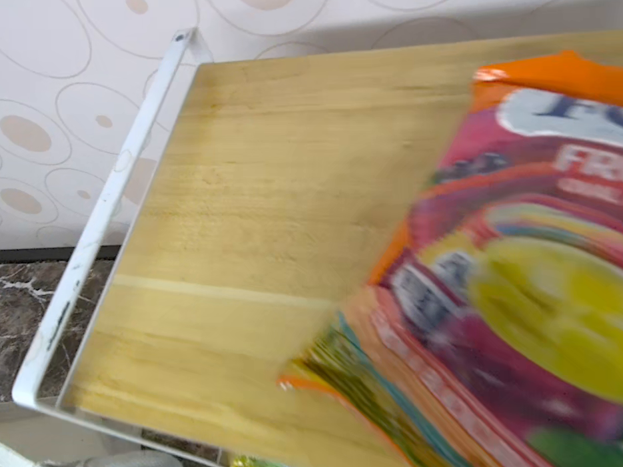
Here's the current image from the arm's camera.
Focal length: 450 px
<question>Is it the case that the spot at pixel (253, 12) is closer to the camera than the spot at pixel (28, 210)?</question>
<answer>Yep</answer>
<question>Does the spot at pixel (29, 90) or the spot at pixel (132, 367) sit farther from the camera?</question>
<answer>The spot at pixel (29, 90)</answer>
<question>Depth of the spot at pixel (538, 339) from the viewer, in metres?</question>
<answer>Approximately 0.129 metres</answer>
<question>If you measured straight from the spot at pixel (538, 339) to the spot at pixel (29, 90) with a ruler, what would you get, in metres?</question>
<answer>Approximately 0.517 metres</answer>
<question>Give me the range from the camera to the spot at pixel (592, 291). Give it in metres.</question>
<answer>Approximately 0.129 metres</answer>
